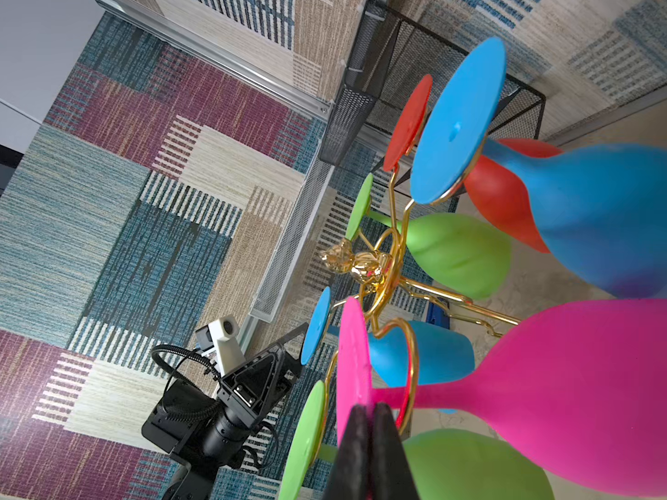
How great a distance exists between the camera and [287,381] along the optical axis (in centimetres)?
47.4

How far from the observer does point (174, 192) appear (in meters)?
0.764

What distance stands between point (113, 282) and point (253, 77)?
0.542 meters

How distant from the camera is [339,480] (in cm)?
6.6

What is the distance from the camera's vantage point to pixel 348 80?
1.933ft

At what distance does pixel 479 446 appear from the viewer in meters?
0.213

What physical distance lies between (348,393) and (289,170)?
29.40 inches

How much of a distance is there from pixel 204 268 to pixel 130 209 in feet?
0.646

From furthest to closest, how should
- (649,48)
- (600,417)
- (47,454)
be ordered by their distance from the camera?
(47,454) → (649,48) → (600,417)

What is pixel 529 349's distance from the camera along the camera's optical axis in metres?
0.123

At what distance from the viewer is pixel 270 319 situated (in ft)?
2.295

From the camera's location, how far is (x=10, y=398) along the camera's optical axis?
70.3 cm

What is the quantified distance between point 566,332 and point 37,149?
0.965 m

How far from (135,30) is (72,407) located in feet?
2.580

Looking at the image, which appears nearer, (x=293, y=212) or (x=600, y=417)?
(x=600, y=417)

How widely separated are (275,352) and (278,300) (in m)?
0.315

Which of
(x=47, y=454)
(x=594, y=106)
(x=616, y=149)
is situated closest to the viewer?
(x=616, y=149)

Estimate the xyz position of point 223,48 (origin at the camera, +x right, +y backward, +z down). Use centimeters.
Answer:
(-25.1, -75.6, -44.2)

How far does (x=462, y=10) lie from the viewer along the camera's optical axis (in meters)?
0.416

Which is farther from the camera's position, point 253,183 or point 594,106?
point 253,183

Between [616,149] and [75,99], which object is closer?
[616,149]

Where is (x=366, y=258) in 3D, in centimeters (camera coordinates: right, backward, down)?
(2.7, -23.7, 0.6)

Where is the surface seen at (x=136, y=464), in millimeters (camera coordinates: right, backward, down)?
(-420, -730, 434)
